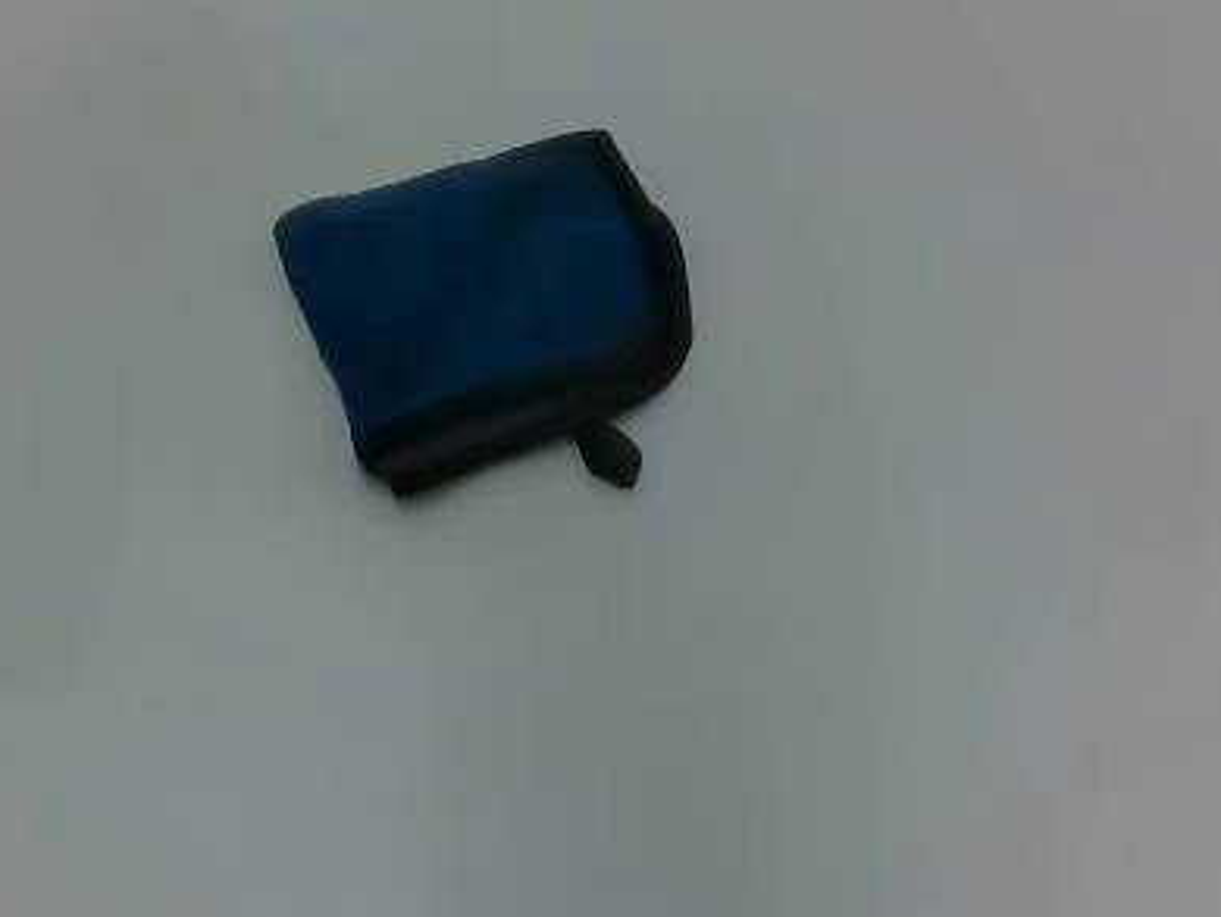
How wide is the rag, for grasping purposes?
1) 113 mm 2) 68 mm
1
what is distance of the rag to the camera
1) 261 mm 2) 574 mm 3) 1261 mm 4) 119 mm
2
